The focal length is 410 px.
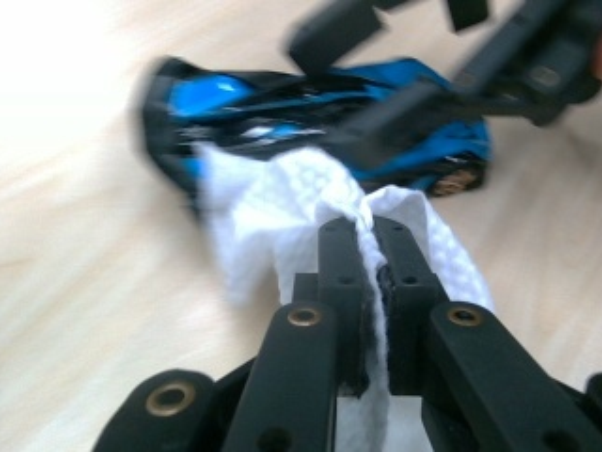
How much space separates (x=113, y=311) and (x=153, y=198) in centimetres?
4.7

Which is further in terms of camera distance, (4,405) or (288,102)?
(288,102)

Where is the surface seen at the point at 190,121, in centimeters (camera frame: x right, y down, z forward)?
(-4.1, -3.9, 15.3)

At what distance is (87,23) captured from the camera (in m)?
0.215

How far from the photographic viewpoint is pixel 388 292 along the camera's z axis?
66 millimetres

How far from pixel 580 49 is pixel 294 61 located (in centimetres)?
10.0

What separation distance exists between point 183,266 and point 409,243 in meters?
0.102

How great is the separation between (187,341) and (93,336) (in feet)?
0.100

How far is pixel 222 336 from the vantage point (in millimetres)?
143

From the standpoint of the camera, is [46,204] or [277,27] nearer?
[46,204]

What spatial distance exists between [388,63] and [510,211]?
90 millimetres

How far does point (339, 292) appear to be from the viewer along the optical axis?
64 mm

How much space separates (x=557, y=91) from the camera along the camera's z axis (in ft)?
0.396

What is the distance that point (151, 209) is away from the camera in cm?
16.4

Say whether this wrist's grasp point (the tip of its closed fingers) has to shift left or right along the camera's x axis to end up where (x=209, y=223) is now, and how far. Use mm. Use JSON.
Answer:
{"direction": "left", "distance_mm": 47}

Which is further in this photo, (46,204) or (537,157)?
(537,157)

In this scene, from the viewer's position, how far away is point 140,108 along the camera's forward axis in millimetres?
148

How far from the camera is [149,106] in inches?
5.88

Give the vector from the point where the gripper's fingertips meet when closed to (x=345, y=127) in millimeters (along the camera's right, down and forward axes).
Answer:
(-1, -33, 19)

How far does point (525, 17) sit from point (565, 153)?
113mm

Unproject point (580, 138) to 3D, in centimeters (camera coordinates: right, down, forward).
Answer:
(15.4, -4.8, 21.6)

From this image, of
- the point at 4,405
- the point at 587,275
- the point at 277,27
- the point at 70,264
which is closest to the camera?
the point at 4,405

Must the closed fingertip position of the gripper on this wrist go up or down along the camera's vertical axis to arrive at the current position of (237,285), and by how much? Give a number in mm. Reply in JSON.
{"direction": "down", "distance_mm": 18}

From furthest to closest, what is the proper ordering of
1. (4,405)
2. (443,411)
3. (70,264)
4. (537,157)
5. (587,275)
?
(537,157) → (587,275) → (70,264) → (4,405) → (443,411)

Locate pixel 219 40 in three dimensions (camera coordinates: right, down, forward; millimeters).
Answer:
(-44, -99, 220)

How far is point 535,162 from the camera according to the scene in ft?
0.663

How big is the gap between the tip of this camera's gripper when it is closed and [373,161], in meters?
0.033
